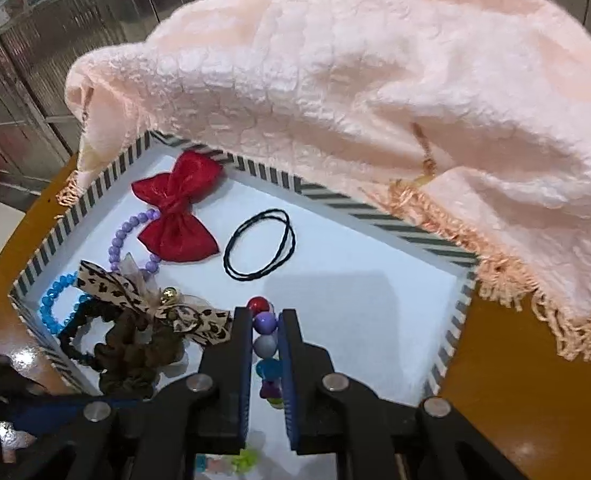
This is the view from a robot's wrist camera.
Question: Could you estimate how far the red bow at pixel 178,207 is from the camera?
Answer: 27 centimeters

Question: Quick sanity check: the point at 24,128 more than 220 centimeters out from the camera?
Answer: Nope

Question: How far away from the viewer does the striped tray at pixel 86,209 sit?
Answer: 27 centimeters

Question: closer one? the point at 297,425 / the point at 108,81
Answer: The point at 297,425

